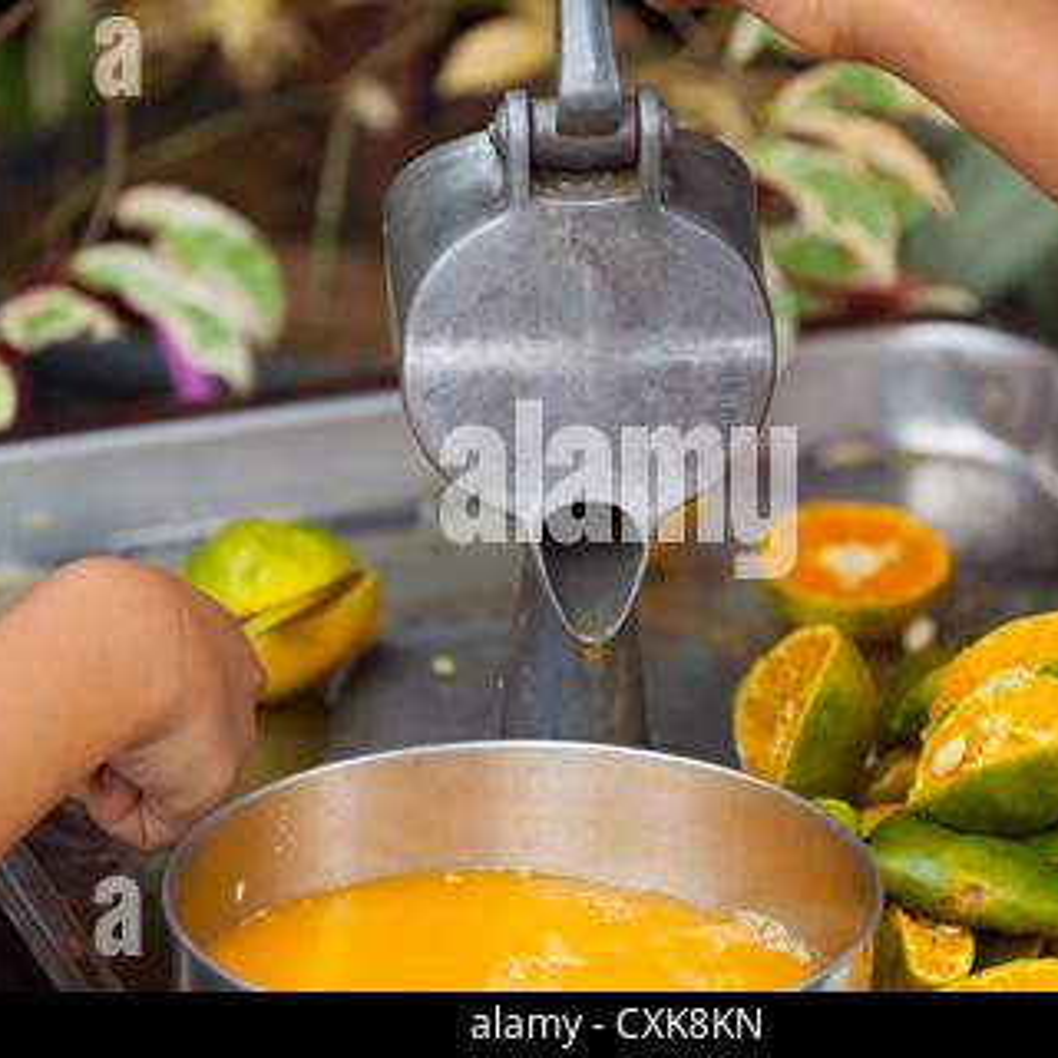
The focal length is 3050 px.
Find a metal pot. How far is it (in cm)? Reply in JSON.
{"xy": [533, 834], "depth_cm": 79.9}
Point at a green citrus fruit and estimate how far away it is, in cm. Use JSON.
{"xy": [1019, 755], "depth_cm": 77.6}
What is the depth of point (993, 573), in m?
1.068
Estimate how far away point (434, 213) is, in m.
0.776
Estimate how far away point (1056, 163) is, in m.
0.808
